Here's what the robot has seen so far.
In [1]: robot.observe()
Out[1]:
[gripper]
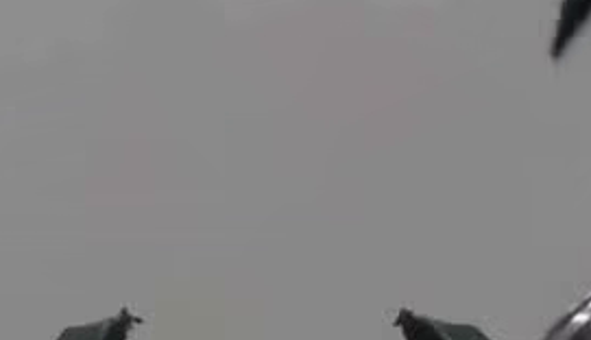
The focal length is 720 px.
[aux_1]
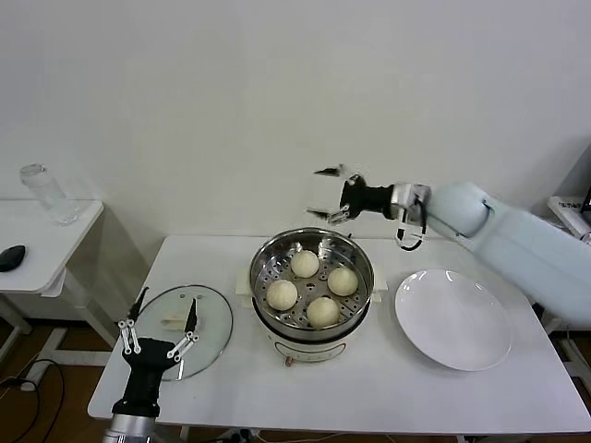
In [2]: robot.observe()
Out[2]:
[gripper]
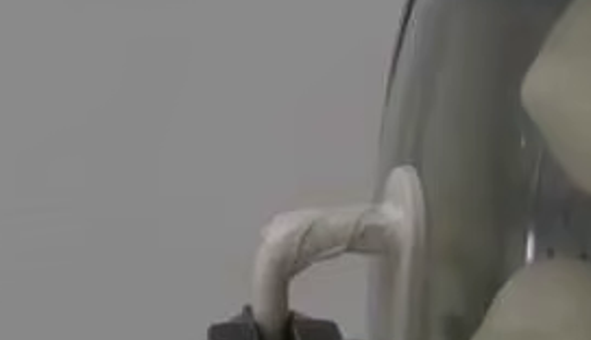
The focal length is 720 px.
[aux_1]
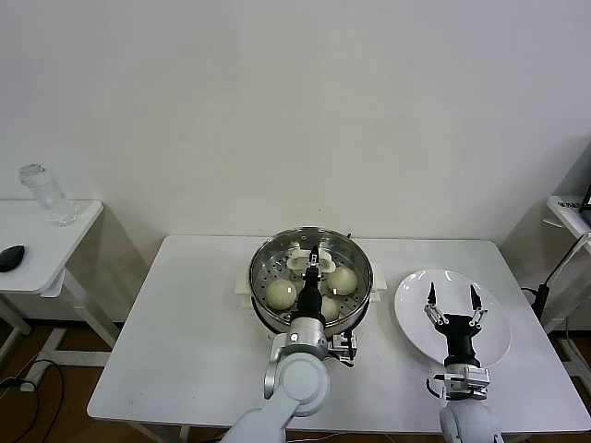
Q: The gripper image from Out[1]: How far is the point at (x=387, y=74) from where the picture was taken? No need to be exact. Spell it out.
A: sixty-eight centimetres
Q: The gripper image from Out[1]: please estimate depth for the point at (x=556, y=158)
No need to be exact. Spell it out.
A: sixty-nine centimetres
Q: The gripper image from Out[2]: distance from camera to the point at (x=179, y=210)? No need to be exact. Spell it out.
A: fifty centimetres
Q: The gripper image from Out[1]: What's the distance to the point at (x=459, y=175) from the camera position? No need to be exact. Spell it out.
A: sixty-nine centimetres
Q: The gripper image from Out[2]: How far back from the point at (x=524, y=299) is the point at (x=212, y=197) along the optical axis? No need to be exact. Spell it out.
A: twenty-four centimetres
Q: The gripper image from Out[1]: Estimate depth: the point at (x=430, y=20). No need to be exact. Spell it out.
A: sixty-nine centimetres
